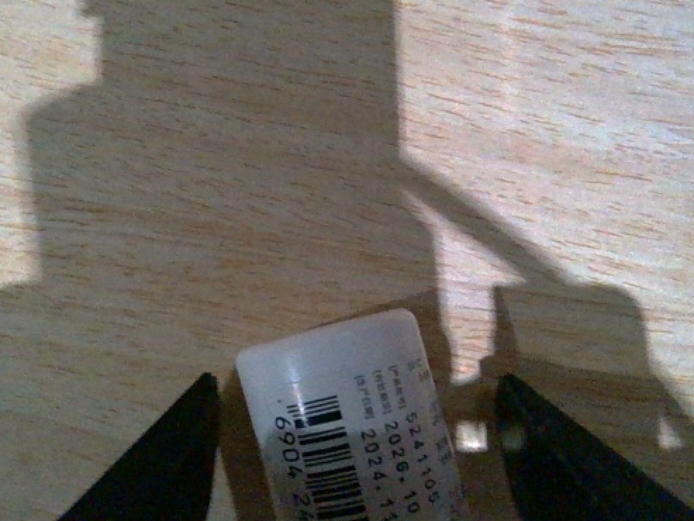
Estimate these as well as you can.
How far is the surface at (611,504) from me, looking through this camera? Use a full sentence.
The surface at (611,504) appears at a camera distance of 2.8 in.

is the surface at (459,155) more distant from the lens than the surface at (407,490)
(Y/N)
Y

Which is the closer of the two, the medicine bottle located at (359,452) or the surface at (148,269)? Use a full sentence.
Between the medicine bottle located at (359,452) and the surface at (148,269), the one more in the foreground is the medicine bottle located at (359,452).

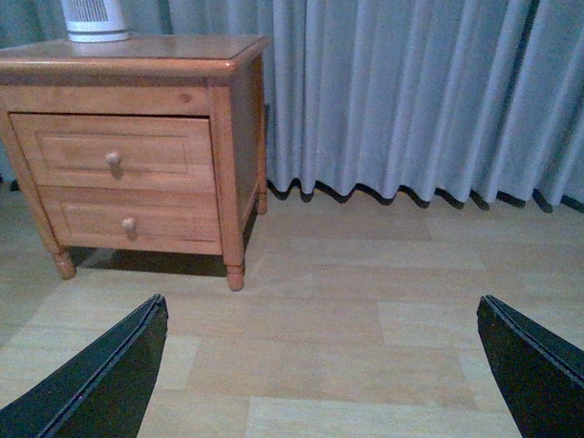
How far is the surface at (65,108) from me, looking through this camera? Use a full sentence.
The surface at (65,108) appears at a camera distance of 26.0 in.

is the surface at (456,104) more distant from the lens than the surface at (272,224)
(Y/N)
N

Which is the closer of the two, the surface at (98,429) or the surface at (395,191)? Use a full sentence.
Between the surface at (98,429) and the surface at (395,191), the one more in the foreground is the surface at (98,429).

